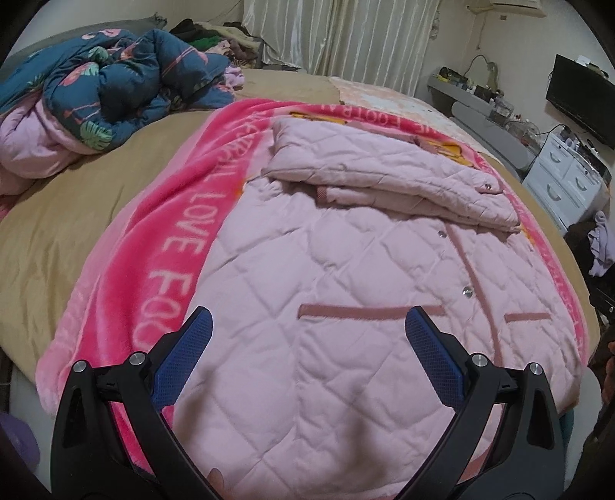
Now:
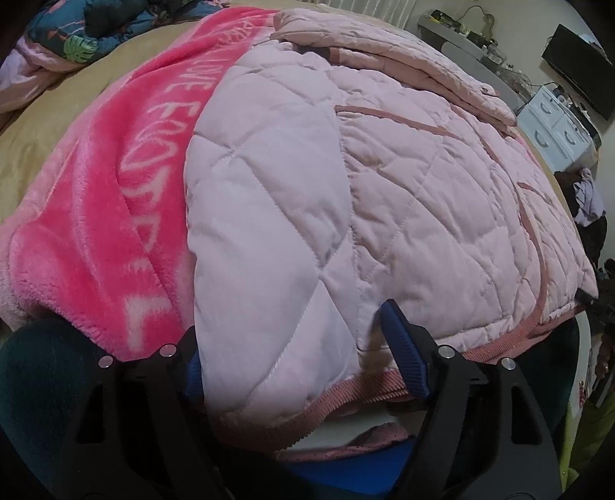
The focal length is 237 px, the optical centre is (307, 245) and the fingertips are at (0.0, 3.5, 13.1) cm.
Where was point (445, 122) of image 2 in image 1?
[428, 273]
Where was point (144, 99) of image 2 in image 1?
[145, 256]
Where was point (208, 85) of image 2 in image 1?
[200, 247]
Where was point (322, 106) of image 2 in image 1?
[283, 316]
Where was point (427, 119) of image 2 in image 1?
[401, 289]
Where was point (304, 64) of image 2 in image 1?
[284, 229]
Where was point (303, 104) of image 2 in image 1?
[267, 318]
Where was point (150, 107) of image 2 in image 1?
[151, 271]
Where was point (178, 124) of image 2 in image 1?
[173, 305]
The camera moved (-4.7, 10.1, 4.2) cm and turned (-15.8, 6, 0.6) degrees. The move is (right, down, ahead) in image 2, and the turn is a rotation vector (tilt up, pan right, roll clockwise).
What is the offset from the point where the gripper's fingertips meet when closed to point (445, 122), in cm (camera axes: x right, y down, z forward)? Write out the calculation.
Same point in image 1: (428, 273)
Lens distortion: too large to triangulate
Estimated depth ≈ 20.0 cm
Right of the camera ≈ 15.0 cm
Down from the camera ≈ -13.3 cm
Offset = (right, down, depth) - fingertips = (15.0, -13.3, 20.0) - (0.0, 3.5, 13.1) = (15.0, -16.8, 6.9) cm
Would the fingertips close on that exact spot? no
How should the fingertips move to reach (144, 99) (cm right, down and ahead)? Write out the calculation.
Same point in image 1: (145, 256)
Lens distortion: too large to triangulate
Estimated depth ≈ 15.8 cm
Right of the camera ≈ -16.0 cm
Down from the camera ≈ -14.3 cm
Offset = (right, down, depth) - fingertips = (-16.0, -14.3, 15.8) - (0.0, 3.5, 13.1) = (-16.0, -17.8, 2.7) cm
Would the fingertips close on that exact spot? no
